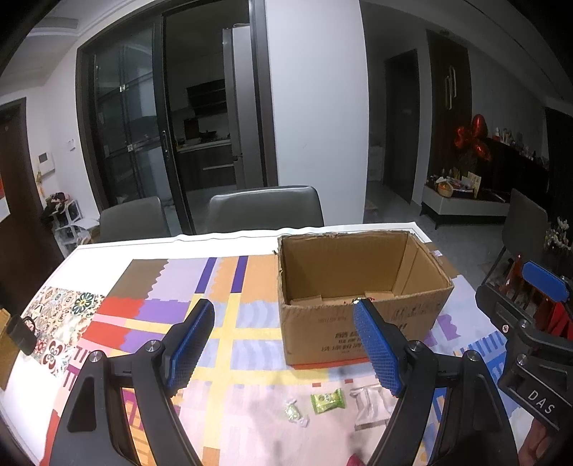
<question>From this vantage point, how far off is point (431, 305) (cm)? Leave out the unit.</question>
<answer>23.4</answer>
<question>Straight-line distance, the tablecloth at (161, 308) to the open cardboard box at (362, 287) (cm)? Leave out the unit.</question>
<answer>43.0</answer>
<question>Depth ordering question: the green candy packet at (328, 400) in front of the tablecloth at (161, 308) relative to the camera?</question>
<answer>Yes</answer>
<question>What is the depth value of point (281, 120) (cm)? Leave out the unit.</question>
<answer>116.0</answer>
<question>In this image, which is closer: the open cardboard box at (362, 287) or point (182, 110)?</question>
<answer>open cardboard box at (362, 287)</answer>
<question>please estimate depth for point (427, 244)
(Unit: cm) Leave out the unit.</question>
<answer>56.4</answer>
